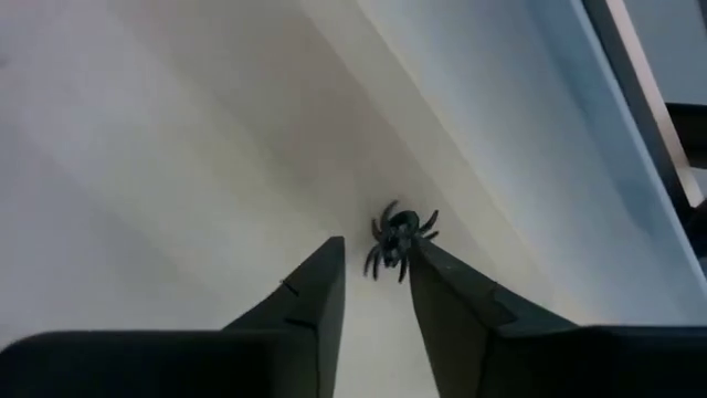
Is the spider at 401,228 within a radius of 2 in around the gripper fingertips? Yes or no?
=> Yes
